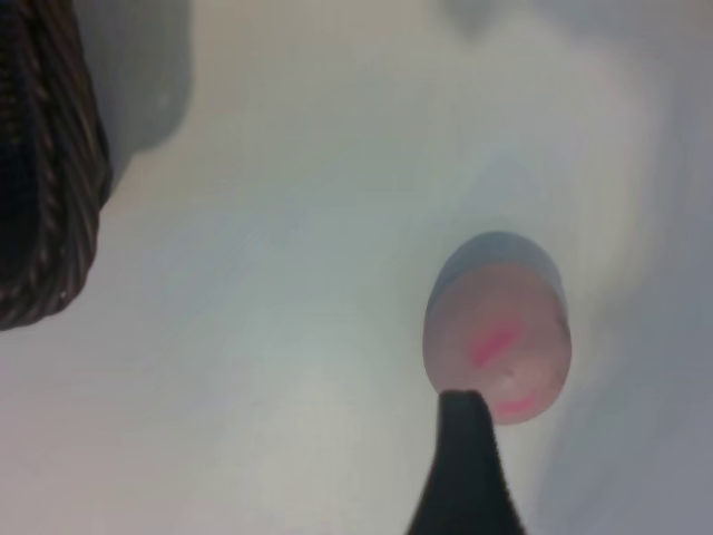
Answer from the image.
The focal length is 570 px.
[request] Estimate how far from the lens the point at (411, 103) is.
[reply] about 26.2 cm
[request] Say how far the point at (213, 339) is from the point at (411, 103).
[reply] about 14.6 cm
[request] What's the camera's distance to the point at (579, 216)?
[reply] about 27.3 cm
